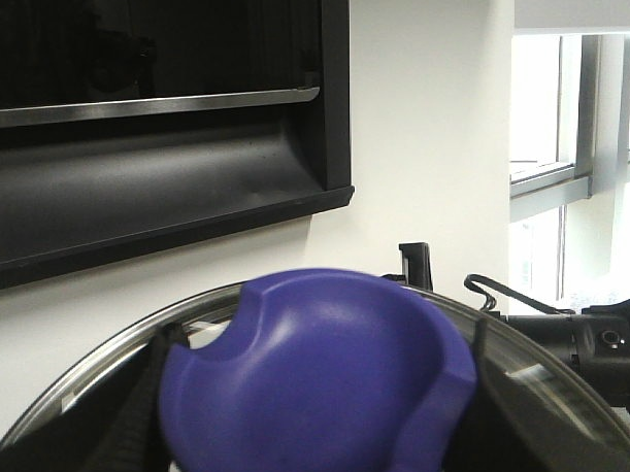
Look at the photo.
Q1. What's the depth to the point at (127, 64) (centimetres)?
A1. 42.3 centimetres

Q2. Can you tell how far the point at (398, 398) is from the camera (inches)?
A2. 3.7 inches

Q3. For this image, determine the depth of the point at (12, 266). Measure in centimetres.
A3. 38.5 centimetres

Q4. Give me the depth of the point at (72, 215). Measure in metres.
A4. 0.427 metres

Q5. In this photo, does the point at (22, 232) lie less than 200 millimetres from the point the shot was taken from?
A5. no

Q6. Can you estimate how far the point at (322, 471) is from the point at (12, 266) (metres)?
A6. 0.375 metres

